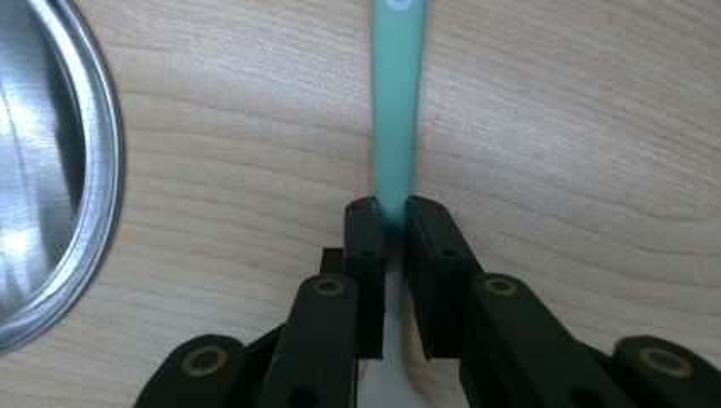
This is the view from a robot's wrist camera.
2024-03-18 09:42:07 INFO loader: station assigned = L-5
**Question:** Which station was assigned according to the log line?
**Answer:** The assigned station was L-5.

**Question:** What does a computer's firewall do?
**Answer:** It monitors network traffic and blocks connections that aren't allowed.

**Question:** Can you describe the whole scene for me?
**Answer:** A black gripper is closed around a utensil with a mint green handle and a paler lower part, over a light wood-grain surface. On the left, part of a round, shiny silver metal object can be seen.

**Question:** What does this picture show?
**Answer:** It shows a black gripper holding a green-handled utensil over a pale wooden surface, with a round silver metal object to the left.

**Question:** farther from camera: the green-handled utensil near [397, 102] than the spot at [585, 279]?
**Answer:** no

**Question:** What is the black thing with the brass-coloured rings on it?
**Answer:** It is a gripper with two jaws.

